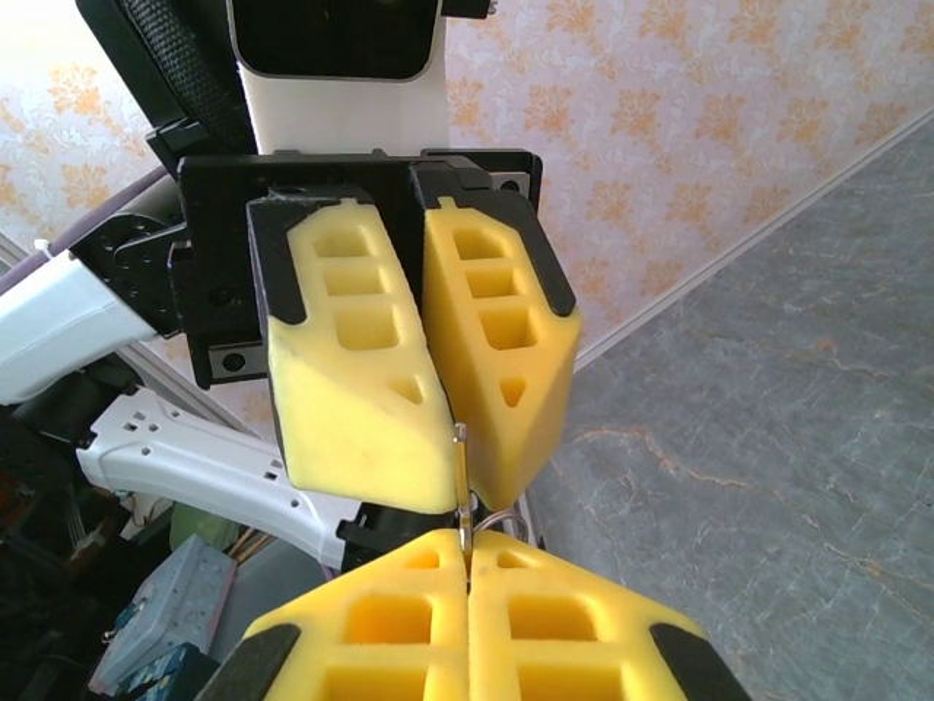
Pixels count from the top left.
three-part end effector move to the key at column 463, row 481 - 0.1 in to the left, 0.5 in up and 0.1 in forward
